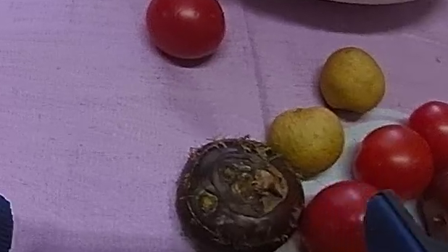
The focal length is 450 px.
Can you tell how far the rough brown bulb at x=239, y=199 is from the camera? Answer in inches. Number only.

5.2

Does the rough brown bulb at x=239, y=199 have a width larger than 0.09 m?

No

